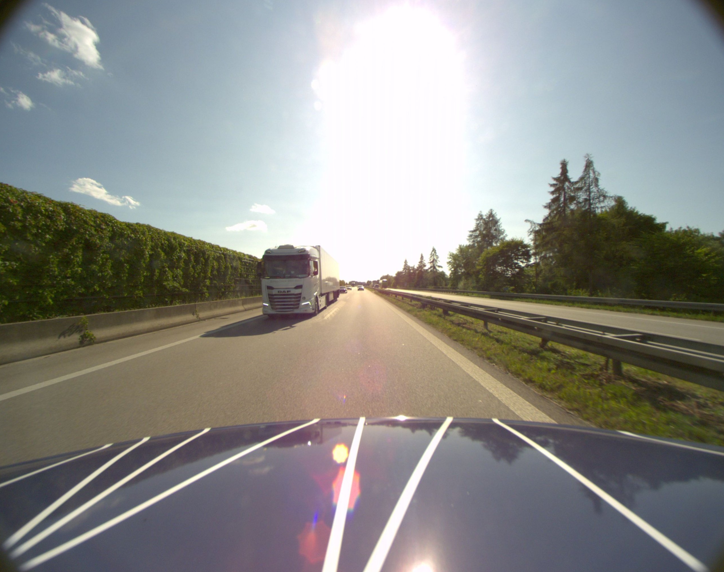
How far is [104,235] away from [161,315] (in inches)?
138

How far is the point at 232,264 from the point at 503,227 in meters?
37.8

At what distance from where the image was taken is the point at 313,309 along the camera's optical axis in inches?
514

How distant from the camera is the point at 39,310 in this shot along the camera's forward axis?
7.94 metres

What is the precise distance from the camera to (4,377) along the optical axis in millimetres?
5450

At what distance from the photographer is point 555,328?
10.9 meters

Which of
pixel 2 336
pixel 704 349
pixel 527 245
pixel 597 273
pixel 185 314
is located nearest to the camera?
pixel 2 336

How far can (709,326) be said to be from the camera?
37.5 ft

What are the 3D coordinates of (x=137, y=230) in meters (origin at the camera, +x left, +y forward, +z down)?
(9.75, 11.28, -2.40)

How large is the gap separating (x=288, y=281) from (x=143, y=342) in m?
5.65

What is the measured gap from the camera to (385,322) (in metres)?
12.4

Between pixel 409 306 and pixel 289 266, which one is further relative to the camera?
pixel 409 306

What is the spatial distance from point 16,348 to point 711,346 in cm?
1908

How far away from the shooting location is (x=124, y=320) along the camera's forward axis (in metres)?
8.92

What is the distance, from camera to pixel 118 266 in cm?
1039

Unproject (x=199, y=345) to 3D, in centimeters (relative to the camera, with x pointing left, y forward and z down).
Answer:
(494, 783, 182)

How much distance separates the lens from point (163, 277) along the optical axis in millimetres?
12652

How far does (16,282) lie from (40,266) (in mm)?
665

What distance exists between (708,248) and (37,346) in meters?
50.9

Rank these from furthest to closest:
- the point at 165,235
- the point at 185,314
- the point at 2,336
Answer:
the point at 165,235 → the point at 185,314 → the point at 2,336

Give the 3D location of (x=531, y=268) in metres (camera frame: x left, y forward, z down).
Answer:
(-20.89, 31.73, -2.19)

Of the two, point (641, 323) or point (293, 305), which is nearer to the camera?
point (293, 305)

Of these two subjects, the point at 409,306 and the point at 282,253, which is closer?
the point at 282,253
